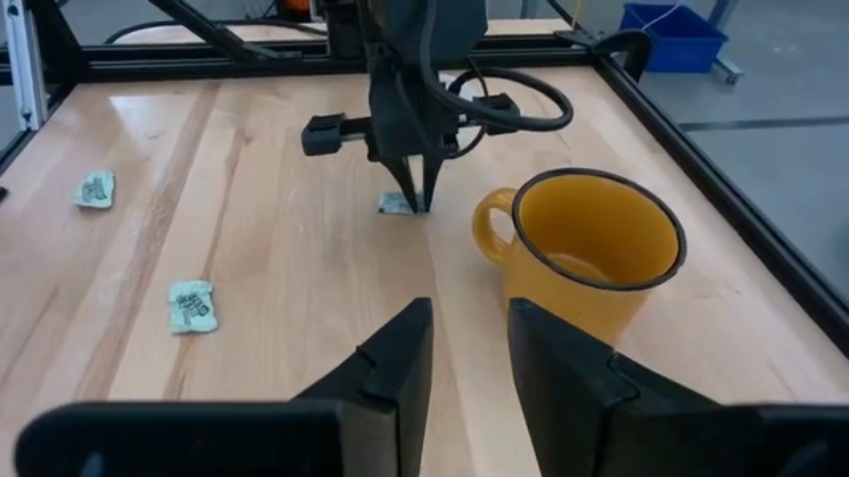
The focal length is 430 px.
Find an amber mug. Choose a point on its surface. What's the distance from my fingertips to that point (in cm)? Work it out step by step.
Where the fingertips would meet: at (468, 313), depth ≈ 10.9 cm
Amber mug: at (597, 249), depth ≈ 34.9 cm
Forward = object depth − fingertip depth = 34.9 − 10.9 = 24.0 cm
Right of the fingertips ≈ 12.9 cm
Down from the fingertips ≈ -1.1 cm
Distance = √(forward² + right² + down²) = √(24.0² + 12.9² + (-1.1)²) = 27.3 cm
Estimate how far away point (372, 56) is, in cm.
32.2
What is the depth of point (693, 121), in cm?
217.2
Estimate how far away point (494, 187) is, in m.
0.439
